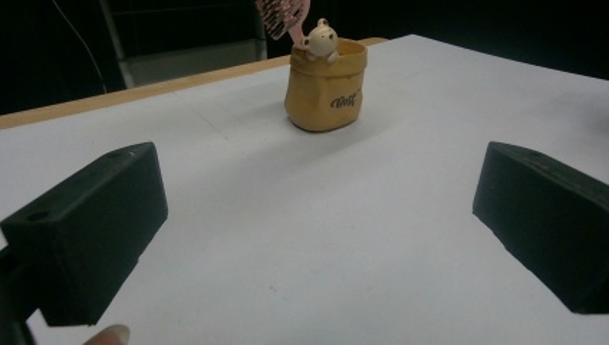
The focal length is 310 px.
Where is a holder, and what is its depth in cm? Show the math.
Pixel: (323, 86)
Edges: (289, 80), (361, 90)
Size in the image = √((361 − 289)² + (90 − 80)²) = 73 px
Real size ≈ 7.5 cm
Distance from the camera = focal length × real size ÷ size in the image = 310 × 7.5 ÷ 73 = 31.8 cm
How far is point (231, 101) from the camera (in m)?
0.390
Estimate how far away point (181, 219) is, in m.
0.223
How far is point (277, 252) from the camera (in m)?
0.202
